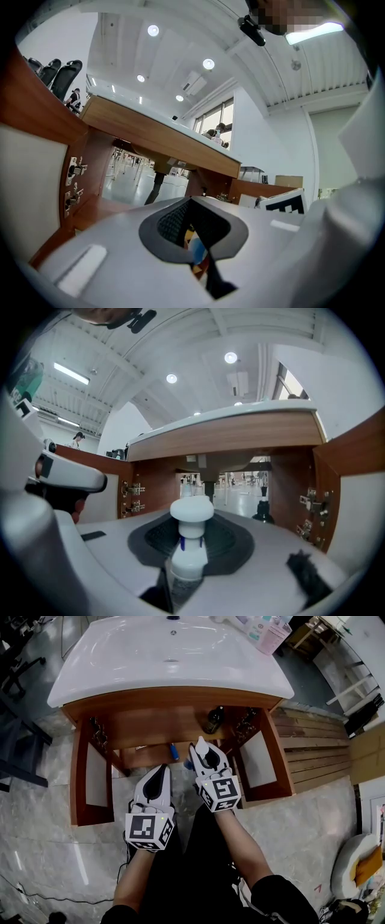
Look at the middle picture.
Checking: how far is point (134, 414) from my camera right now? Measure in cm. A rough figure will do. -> About 352 cm.
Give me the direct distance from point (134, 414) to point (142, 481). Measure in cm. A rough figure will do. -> About 474 cm.
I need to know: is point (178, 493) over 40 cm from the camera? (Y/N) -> Y.
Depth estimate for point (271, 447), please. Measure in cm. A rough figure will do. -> About 12 cm.
